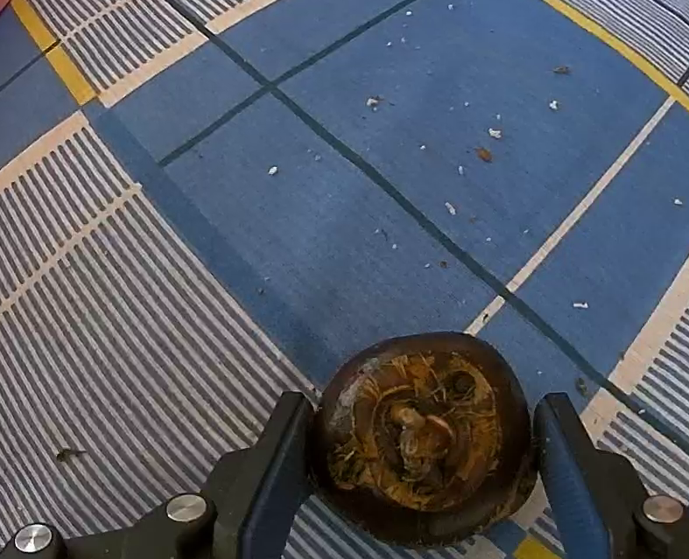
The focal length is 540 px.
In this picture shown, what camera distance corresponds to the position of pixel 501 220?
14.5 cm

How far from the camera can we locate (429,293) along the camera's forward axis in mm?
137

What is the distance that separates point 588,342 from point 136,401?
118 mm

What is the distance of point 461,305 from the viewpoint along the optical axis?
0.446 ft

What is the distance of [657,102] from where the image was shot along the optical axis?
16.1cm

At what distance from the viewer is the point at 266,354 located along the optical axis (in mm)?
131

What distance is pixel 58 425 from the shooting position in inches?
4.81

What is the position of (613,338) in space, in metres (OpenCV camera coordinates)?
(0.072, 0.016, 0.131)

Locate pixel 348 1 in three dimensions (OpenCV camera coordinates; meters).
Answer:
(-0.001, -0.100, 0.177)

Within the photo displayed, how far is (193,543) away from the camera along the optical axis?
2.93 inches

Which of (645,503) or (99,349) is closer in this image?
(645,503)

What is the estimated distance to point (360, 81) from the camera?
0.533ft

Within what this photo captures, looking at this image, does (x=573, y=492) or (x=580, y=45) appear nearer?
(x=573, y=492)

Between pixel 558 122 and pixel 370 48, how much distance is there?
6.7 cm

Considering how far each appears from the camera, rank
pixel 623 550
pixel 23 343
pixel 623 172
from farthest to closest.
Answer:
1. pixel 623 172
2. pixel 23 343
3. pixel 623 550

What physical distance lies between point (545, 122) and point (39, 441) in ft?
0.57

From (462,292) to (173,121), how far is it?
0.10m

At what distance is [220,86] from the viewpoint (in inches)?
6.35

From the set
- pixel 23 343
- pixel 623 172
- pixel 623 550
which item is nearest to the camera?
pixel 623 550

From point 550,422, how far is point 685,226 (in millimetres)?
89

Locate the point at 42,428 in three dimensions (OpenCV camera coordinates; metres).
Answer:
(-0.080, 0.039, 0.121)

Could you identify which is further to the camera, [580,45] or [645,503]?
[580,45]

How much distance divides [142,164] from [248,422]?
8.1 centimetres
